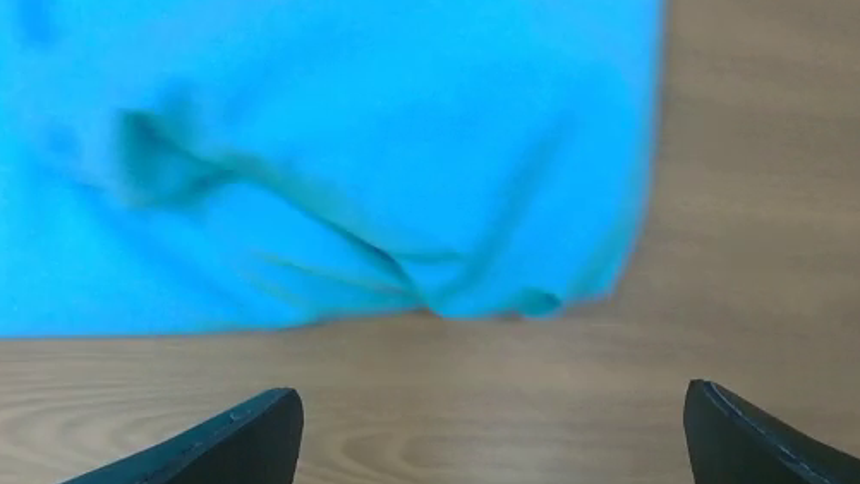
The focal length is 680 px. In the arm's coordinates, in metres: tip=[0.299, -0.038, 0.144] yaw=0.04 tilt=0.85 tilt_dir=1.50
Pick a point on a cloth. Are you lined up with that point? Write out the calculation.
Cloth: pixel (254, 110)
Spot straight below the gripper: (463, 350)
Gap right in the picture ≈ -0.066 m
Gap up in the picture ≈ 0.081 m
Picture right, in the arm's axes = (cos(yaw), sin(yaw)) = (cos(0.04), sin(0.04)) = (0.999, 0.040)
Picture up, in the arm's axes = (-sin(yaw), cos(yaw)) = (-0.040, 0.999)
Move = gap right × picture right + gap up × picture up = -0.066 × (0.999, 0.040) + 0.081 × (-0.040, 0.999) = (-0.069, 0.078) m
Goal = tip + move = (0.299, -0.038) + (-0.069, 0.078) = (0.230, 0.040) m
Distance to move = √((-0.069)² + 0.078²) = 0.104 m
Lined up (within 0.02 m)? 0.104 ≥ 0.02, so no
